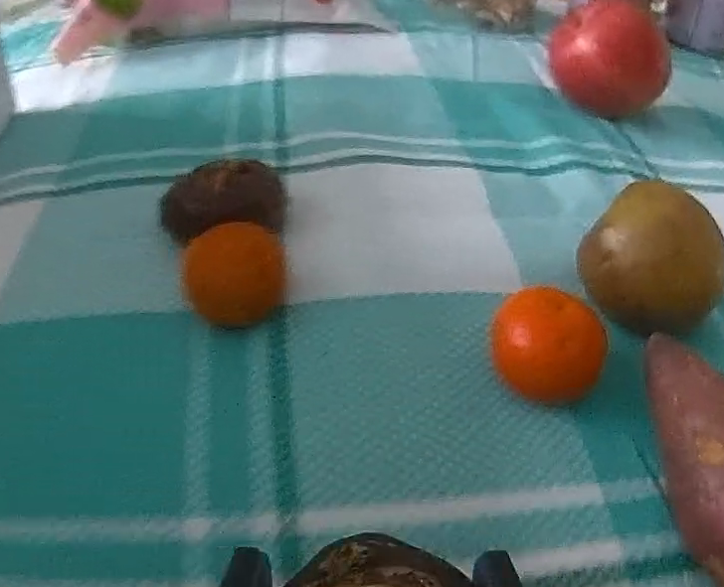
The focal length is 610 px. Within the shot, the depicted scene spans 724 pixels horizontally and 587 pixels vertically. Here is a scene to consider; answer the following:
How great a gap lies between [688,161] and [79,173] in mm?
291

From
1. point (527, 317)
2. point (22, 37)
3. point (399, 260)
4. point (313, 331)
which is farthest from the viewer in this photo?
point (22, 37)

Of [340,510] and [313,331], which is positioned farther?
[313,331]

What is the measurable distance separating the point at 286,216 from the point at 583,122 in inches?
6.69

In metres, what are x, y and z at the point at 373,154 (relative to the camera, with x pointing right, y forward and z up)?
(0.005, 0.256, 0.059)

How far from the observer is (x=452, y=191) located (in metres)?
0.24

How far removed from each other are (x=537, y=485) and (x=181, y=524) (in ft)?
0.29

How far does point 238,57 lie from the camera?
343mm

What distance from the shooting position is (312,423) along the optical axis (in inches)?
6.15

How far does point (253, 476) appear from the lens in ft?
0.47

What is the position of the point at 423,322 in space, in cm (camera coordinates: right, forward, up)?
(1.8, 18.4, -0.9)

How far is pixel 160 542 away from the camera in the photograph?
0.13 meters

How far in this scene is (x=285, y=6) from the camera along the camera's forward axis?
359 millimetres

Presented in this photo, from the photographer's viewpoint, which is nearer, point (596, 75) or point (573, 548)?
point (573, 548)

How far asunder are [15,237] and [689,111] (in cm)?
36.7

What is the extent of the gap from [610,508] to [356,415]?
2.77 inches

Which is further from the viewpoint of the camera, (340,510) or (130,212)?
(130,212)

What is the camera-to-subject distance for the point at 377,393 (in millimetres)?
164

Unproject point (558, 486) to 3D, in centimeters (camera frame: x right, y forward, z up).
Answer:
(5.0, 14.4, -4.7)

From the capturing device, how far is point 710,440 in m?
0.12

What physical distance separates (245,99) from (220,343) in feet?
0.54

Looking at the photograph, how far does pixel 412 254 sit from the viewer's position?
0.680ft

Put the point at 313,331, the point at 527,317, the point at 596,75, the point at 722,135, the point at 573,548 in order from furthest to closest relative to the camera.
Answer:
the point at 722,135, the point at 596,75, the point at 313,331, the point at 527,317, the point at 573,548
